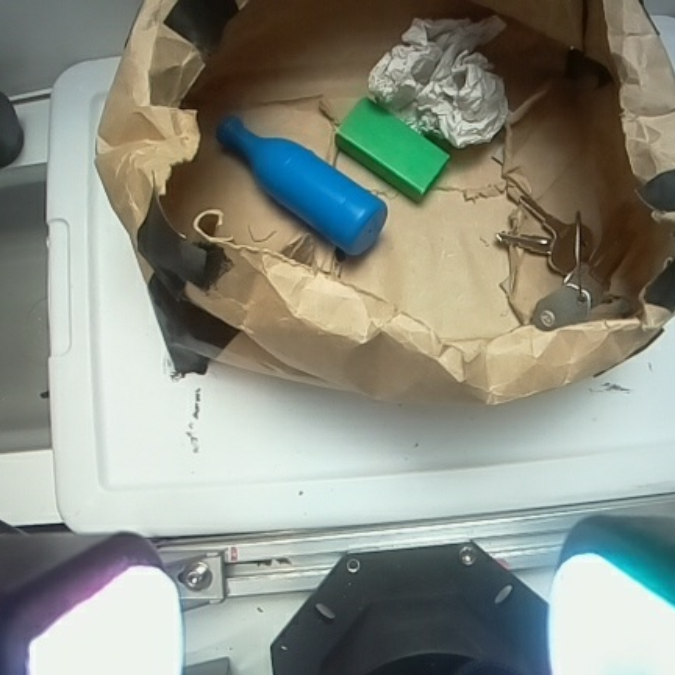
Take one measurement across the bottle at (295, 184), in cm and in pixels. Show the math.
True span ≈ 3.1 cm
Edges: (282, 205), (316, 155)
Span in the image = √((316 − 282)² + (205 − 155)²) = 60 px
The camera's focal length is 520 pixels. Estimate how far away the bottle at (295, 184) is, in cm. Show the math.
Depth = focal length × true span ÷ span in the image = 520 × 3.1 ÷ 60 = 26.9 cm
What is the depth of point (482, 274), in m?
0.292
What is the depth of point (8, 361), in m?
0.360
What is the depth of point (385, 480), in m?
0.282
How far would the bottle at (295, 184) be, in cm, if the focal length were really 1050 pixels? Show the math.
Depth = focal length × true span ÷ span in the image = 1050 × 3.1 ÷ 60 = 54.2 cm
